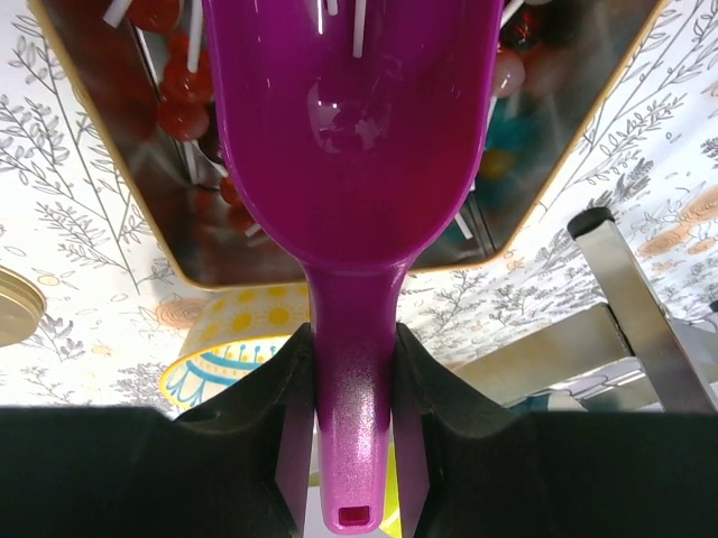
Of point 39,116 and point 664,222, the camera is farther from point 664,222.
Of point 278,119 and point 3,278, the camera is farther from point 3,278.
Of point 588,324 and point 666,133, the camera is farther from point 588,324.
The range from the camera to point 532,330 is 384 mm.
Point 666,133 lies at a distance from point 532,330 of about 220 mm.
